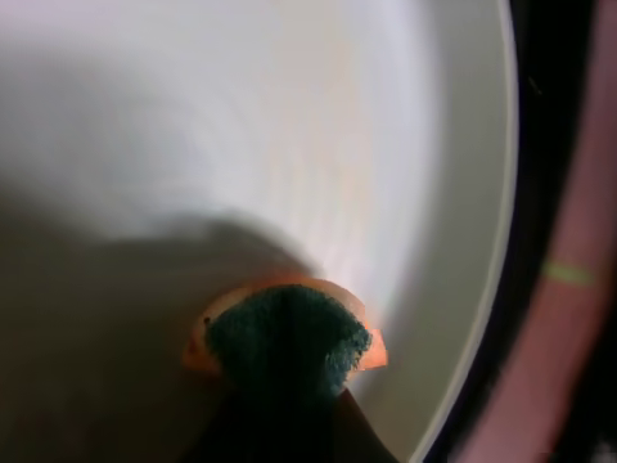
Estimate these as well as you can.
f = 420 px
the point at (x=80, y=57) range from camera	68 mm
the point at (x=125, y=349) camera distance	78 mm
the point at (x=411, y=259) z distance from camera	134 mm
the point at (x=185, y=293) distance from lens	84 mm
